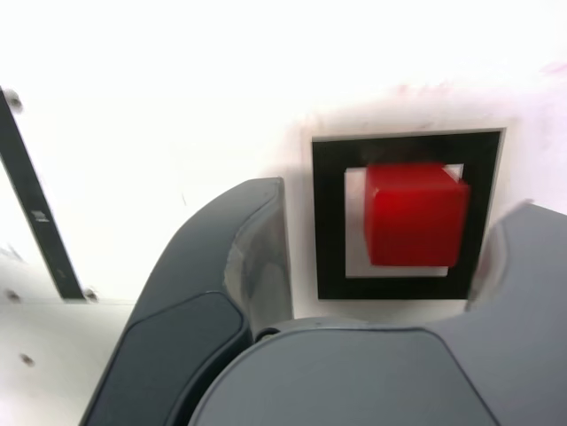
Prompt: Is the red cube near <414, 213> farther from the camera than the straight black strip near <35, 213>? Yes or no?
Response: No.

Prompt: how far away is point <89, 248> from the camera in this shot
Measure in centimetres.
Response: Roughly 23.1 centimetres.

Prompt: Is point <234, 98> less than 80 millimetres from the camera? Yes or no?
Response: No.

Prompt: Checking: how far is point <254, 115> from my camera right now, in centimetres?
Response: Roughly 18.4 centimetres.

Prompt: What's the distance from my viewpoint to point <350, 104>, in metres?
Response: Roughly 0.176 metres.

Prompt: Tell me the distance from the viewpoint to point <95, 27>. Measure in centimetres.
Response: Roughly 17.4 centimetres.

